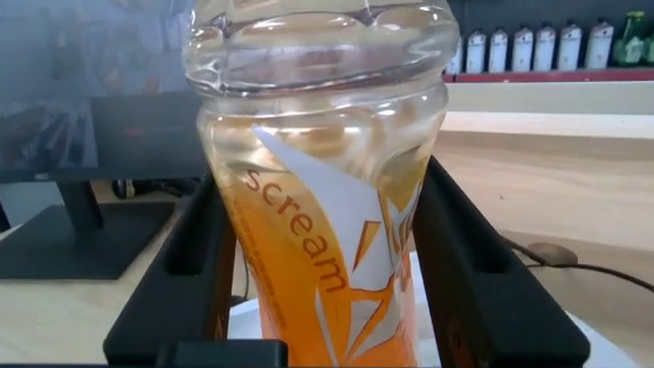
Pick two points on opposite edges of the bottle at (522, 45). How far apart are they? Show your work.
Actual size ≈ 18.2 cm
Edge pixels: (520, 71), (525, 26)
Size in the image = sqrt((525 - 520)^2 + (71 - 26)^2) = 45 px
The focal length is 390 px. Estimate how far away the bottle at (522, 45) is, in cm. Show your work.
Distance from the camera = focal length * actual size / size in the image = 390 * 18.2 / 45 = 157.7 cm
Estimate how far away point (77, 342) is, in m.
0.37
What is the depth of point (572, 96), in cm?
35.0
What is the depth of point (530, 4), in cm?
164.4
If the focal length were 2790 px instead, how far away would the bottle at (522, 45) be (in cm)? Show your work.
Distance from the camera = focal length * actual size / size in the image = 2790 * 18.2 / 45 = 1128.4 cm
